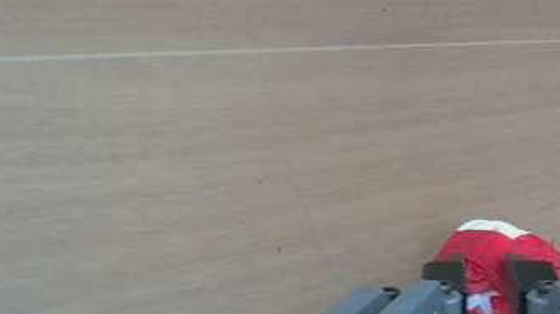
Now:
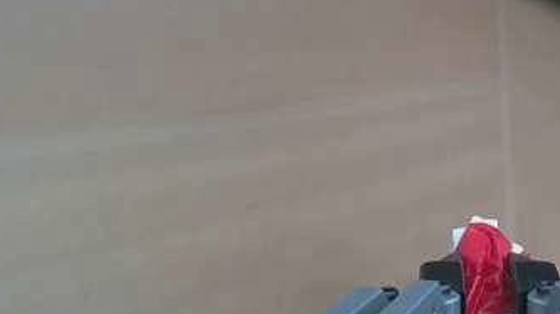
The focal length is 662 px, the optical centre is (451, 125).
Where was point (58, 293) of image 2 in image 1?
[231, 181]
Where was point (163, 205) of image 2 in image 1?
[320, 117]
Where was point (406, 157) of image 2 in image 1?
[540, 97]
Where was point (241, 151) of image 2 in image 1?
[388, 76]
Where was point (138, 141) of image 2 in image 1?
[298, 58]
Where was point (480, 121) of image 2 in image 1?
out of view
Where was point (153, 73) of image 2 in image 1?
out of view
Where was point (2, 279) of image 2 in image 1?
[187, 163]
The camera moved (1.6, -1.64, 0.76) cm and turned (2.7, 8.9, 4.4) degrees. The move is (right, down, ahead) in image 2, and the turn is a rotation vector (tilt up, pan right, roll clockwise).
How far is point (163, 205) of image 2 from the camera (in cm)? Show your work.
Match in image 1: (320, 117)
Lens distortion: small
Corrected for the turn = (320, 117) rotated by (-2.7, -8.9, -4.4) degrees = (210, 163)
Shift in x = 210 − 163 = 47 px
Pixels from centre = 210 − 451 = -241 px
Depth = (focal length × move right − pixels from centre × move ahead) ÷ shift = (662 × 1.6 − (-241) × 0.76) ÷ 47 = (1059.2 − (-183.16)) ÷ 47 = 1242.36 ÷ 47 = 26.4 cm
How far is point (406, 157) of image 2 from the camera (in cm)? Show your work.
Match in image 1: (540, 97)
Lens distortion: small
Corrected for the turn = (540, 97) rotated by (-2.7, -8.9, -4.4) degrees = (435, 126)
Shift in y = 126 − 157 = -31 px
Pixels from centre = 126 − 125 = 1 px
Depth = (focal length × move down − pixels from centre × move ahead) ÷ shift = (662 × (-1.64) − 1 × 0.76) ÷ (-31) = (-1085.68 − 0.76) ÷ (-31) = -1086.44 ÷ (-31) = 35.0 cm
